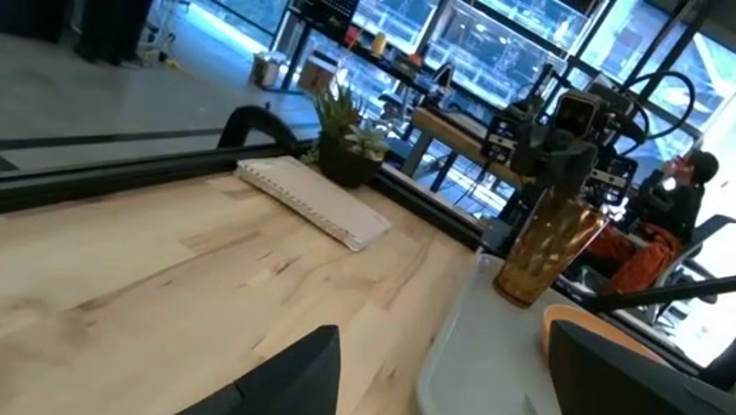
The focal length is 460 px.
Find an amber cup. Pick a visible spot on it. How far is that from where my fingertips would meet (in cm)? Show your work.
Where the fingertips would meet: pixel (443, 343), depth ≈ 11.0 cm
Amber cup: pixel (565, 223), depth ≈ 59.2 cm
Ahead = object depth - fingertip depth = 59.2 - 11.0 = 48.2 cm
Right of the fingertips ≈ 20.1 cm
Down from the fingertips ≈ -6.9 cm
Straight-line distance = √(ahead² + right² + down²) = √(48.2² + 20.1² + (-6.9)²) = 52.7 cm
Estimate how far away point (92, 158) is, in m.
2.257
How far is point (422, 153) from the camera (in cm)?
226.4
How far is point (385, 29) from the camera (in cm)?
458.4
